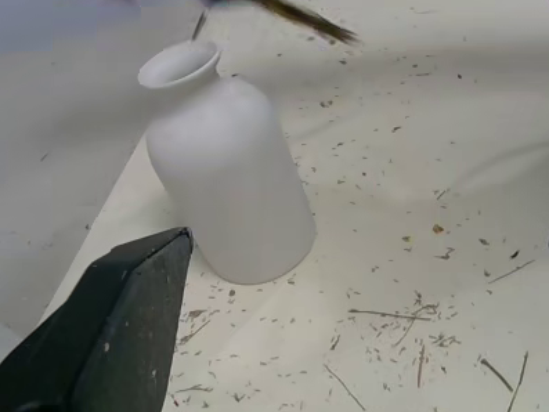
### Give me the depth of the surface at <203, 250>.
13.3 in.

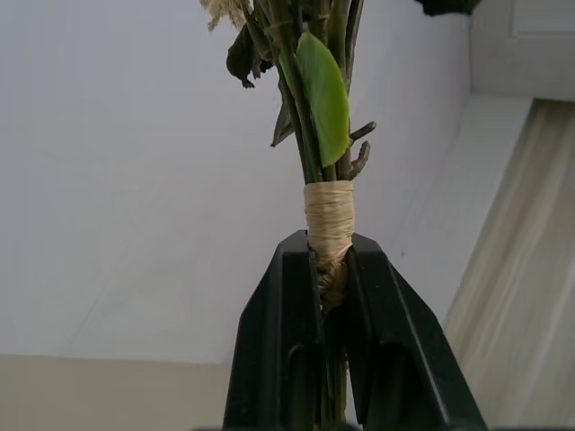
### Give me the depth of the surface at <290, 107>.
3.3 in.

